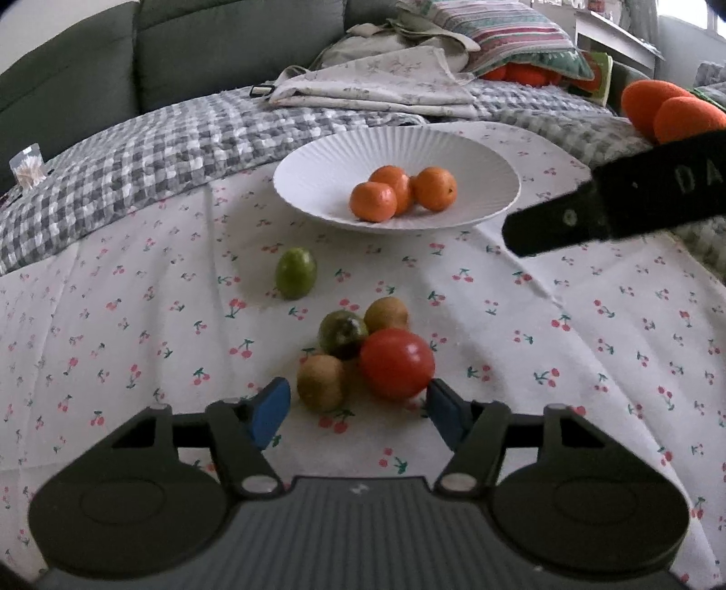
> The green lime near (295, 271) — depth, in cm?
about 21.4 centimetres
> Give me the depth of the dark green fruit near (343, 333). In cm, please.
about 17.2 centimetres
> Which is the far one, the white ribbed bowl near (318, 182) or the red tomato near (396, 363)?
the white ribbed bowl
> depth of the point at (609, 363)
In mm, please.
about 169 millimetres
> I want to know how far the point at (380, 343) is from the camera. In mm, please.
about 159 millimetres
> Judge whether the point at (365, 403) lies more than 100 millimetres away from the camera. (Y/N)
Y
